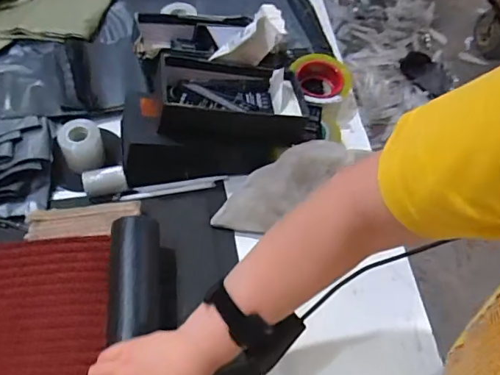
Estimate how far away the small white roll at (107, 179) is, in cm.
71.2
